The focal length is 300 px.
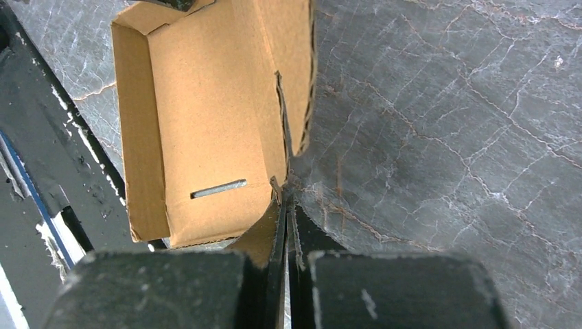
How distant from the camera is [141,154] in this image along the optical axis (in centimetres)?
18.6

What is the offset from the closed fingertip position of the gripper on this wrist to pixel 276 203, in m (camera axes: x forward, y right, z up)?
(-0.024, -0.004, 0.000)

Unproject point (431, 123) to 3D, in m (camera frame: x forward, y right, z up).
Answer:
(0.152, 0.073, 0.022)

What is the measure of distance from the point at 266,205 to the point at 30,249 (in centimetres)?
18.8

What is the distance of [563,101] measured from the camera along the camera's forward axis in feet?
0.450

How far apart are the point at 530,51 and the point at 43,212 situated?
32.4cm

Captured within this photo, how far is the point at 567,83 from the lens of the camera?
0.451 feet

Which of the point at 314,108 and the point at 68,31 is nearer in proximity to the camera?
the point at 314,108

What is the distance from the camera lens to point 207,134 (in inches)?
7.34

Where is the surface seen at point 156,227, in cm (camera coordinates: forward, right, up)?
(18.0, -8.1, -3.8)

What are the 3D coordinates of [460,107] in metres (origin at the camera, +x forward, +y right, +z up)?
(0.149, 0.087, 0.029)

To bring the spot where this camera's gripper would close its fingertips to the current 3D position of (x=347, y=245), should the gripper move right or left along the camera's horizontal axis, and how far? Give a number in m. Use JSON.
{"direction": "right", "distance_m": 0.032}

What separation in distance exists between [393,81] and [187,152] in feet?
0.429

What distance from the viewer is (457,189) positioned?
0.478ft

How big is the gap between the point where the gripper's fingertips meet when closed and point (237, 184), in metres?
0.040

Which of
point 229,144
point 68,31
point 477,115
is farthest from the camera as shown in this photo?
point 68,31

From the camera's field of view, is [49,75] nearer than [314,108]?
No

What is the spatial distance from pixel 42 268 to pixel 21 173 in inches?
3.01

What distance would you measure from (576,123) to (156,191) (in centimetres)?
22.4

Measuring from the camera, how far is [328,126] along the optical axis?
0.168 metres

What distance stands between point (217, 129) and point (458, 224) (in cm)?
14.3

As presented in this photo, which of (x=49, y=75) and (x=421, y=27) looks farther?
(x=49, y=75)

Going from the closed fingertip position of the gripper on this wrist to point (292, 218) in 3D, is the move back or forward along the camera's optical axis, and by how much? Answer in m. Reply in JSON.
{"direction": "back", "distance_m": 0.043}

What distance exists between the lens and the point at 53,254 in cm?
21.0

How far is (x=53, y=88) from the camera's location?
235 millimetres

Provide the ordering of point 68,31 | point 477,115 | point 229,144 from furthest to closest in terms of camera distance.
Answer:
point 68,31 → point 229,144 → point 477,115

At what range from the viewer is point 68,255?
0.208 metres
